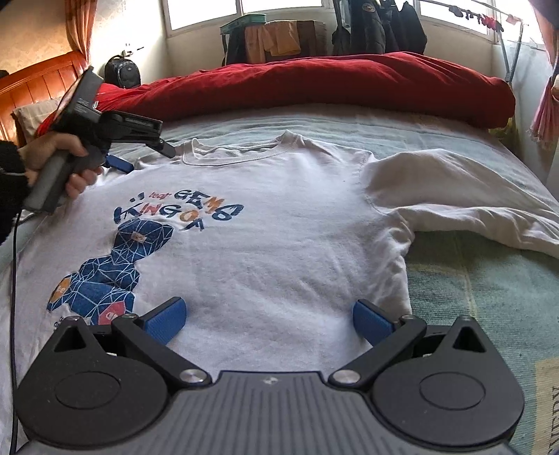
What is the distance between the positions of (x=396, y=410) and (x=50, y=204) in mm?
346

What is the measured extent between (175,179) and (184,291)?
17.4cm

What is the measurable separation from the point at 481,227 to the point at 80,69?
202.0 centimetres

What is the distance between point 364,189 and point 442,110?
1.599 ft

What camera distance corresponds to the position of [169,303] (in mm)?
121

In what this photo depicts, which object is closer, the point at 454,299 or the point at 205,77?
the point at 454,299

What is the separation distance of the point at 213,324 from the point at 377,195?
6.48 inches

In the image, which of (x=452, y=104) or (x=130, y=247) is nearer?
(x=130, y=247)

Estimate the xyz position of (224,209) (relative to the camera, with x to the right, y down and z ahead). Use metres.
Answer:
(-0.040, -0.026, 0.221)

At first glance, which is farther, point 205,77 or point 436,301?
point 205,77

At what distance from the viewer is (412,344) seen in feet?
0.23

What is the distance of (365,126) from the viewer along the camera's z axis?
40.7 centimetres

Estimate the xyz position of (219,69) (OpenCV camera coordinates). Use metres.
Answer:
(-0.199, -0.668, 0.847)

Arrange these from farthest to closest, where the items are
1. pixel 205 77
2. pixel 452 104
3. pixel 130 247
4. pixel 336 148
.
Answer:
pixel 205 77 → pixel 452 104 → pixel 336 148 → pixel 130 247

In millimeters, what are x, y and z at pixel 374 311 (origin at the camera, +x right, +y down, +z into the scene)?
(47, 32, 108)

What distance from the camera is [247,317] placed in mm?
141

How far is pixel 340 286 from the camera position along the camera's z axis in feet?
0.50

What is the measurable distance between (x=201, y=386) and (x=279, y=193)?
196 millimetres

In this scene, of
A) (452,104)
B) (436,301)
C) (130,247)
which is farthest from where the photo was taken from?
(452,104)

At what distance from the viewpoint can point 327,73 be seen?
49.2 cm

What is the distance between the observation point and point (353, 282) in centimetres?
15.2

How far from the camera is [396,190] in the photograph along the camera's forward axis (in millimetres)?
205

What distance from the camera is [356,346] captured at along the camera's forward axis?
122 millimetres
